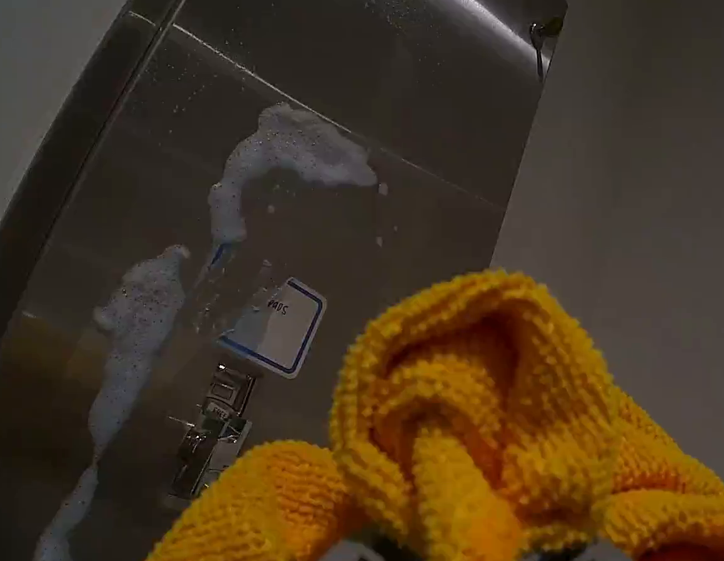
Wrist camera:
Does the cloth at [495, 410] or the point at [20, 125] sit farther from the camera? My answer is the point at [20, 125].
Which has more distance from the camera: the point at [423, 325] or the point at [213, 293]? The more distant is the point at [213, 293].
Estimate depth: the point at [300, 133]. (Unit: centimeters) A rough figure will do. Roughly 41 cm.
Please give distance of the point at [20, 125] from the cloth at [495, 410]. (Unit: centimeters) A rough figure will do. It's about 34 cm.
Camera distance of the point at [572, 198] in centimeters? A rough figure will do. The depth is 70 cm.
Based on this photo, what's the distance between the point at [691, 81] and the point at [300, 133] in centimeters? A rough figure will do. Around 61 cm, point to point.
